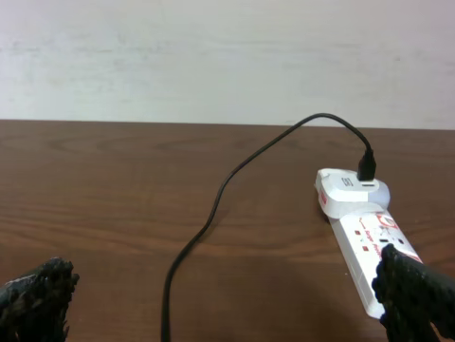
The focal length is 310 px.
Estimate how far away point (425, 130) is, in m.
0.60
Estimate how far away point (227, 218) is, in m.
0.37
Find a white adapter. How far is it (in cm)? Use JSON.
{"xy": [354, 199], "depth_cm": 32.5}
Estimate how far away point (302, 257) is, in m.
0.32
